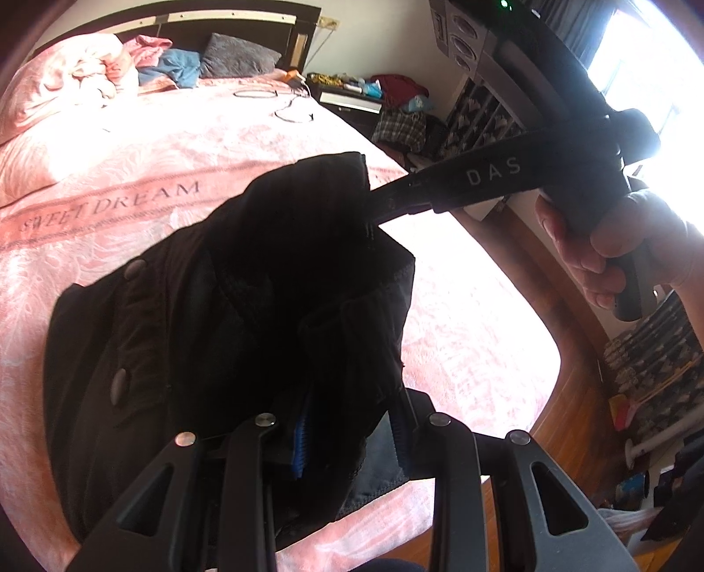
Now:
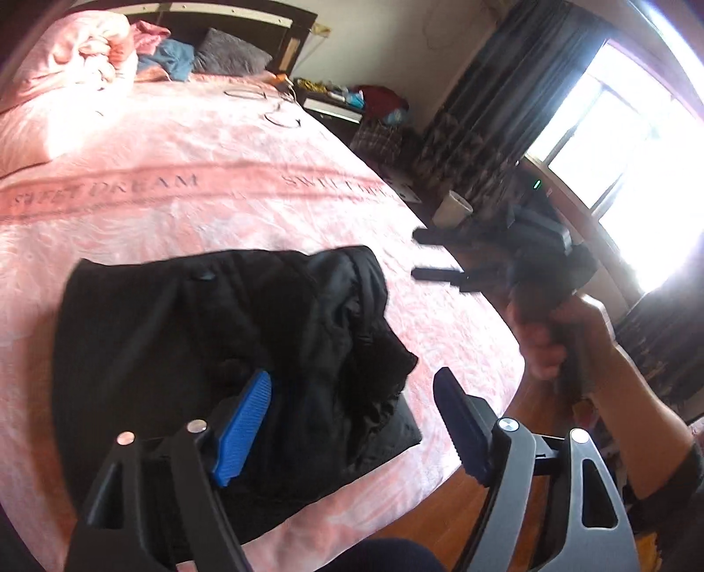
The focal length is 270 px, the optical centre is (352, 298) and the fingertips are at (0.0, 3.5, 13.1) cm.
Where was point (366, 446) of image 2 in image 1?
[357, 482]
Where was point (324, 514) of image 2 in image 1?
[314, 543]
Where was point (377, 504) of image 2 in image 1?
[376, 532]
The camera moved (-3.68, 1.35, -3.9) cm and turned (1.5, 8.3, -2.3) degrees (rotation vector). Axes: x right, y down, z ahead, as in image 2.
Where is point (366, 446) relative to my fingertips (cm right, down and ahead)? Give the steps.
In image 1: (357, 482)
Lens distortion: noticeable, but triangulation still works here
Without the rotation = (357, 482) rotated by (-1.5, -8.3, 2.3) degrees = (310, 494)
Shift in x = 310 - 366 = -56 px
Pixels from centre = 310 - 352 = -42 px
Depth = (focal length * move right - pixels from centre * move ahead) / shift = (270 * (-3.68) - (-42) * (-3.9)) / (-56) = (-993.6 - 163.8) / (-56) = -1157.4 / (-56) = 20.7 cm
Right of the camera: about 1.2 cm
Down from the camera: about 12.7 cm
From the fingertips = (right, down, depth) - fingertips = (1.2, 12.7, 20.7) - (0.0, 3.5, 13.1) = (1.2, 9.2, 7.6) cm
Between the fingers? no
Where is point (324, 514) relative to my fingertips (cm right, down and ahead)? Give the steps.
In image 1: (314, 543)
Lens distortion: too large to triangulate
Depth by eye: about 18.3 cm
Right of the camera: about -2.4 cm
Down from the camera: about 19.3 cm
From the fingertips = (right, down, depth) - fingertips = (-2.4, 19.3, 18.3) - (0.0, 3.5, 13.1) = (-2.4, 15.8, 5.2) cm
Between the fingers? no
